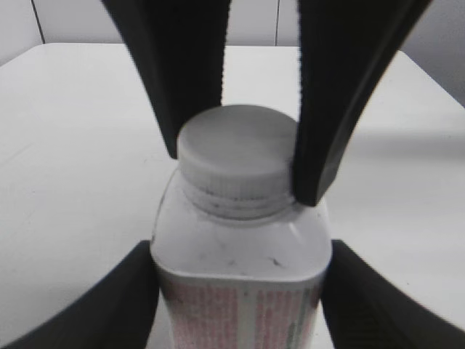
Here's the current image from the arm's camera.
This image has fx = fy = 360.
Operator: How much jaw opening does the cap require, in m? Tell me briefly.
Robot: Maybe 0.029 meters.
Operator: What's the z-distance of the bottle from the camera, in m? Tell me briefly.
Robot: The depth is 0.096 meters.
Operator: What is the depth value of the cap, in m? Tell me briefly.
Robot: Depth: 0.093 meters.
